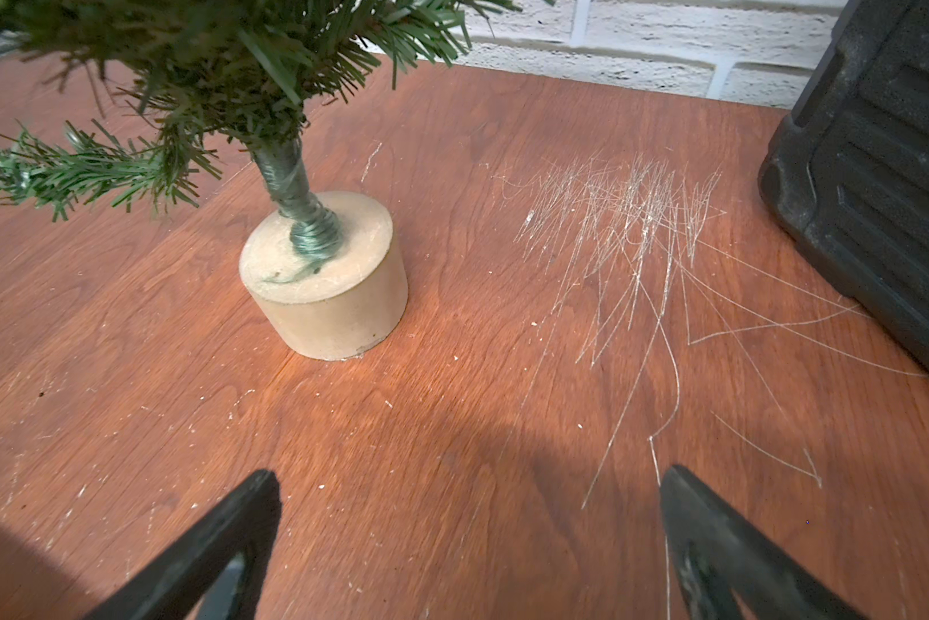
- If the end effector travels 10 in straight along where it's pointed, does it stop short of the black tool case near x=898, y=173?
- No.
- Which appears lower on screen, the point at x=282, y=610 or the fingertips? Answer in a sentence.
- The point at x=282, y=610 is lower in the photo.
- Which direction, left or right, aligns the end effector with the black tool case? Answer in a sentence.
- With the gripper as reference, the black tool case sits to the right.
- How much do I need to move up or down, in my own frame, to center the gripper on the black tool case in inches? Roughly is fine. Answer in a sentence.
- According to the wrist camera, the black tool case sits relative to the claw's center line at 2 in up.
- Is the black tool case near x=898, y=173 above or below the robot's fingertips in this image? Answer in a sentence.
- The black tool case near x=898, y=173 appears above the robot's fingertips in the image.
